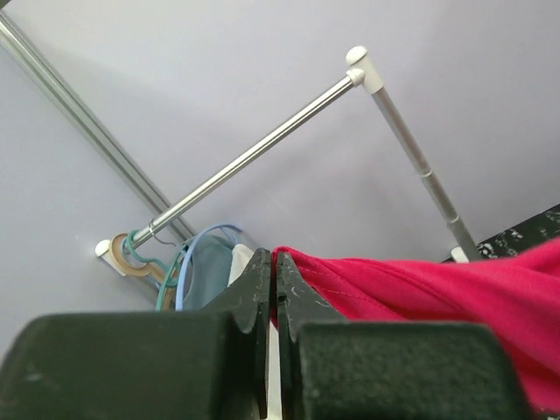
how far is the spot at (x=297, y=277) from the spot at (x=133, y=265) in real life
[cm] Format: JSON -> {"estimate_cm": 48.7}
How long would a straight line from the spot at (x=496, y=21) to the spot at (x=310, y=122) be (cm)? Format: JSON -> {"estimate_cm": 37.3}
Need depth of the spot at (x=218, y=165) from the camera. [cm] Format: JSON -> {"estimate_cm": 70.7}
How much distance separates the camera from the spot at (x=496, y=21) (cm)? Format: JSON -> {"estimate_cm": 60.4}
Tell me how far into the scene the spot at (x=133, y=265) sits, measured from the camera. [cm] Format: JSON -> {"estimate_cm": 52.7}
